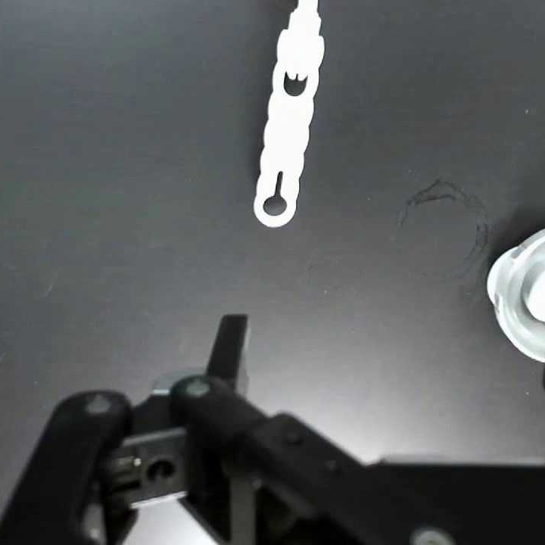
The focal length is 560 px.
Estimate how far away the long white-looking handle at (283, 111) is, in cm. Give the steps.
Real size ~ 2.3 cm
Edge pixels: (267, 109), (312, 116)
Size in the image = sqrt((312 - 267)**2 + (116 - 109)**2) = 46 px
Distance from the camera = focal length * real size / size in the image = 560 * 2.3 / 46 = 28.0 cm
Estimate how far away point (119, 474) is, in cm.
10.5
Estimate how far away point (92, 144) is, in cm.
28.1
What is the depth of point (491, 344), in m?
0.35
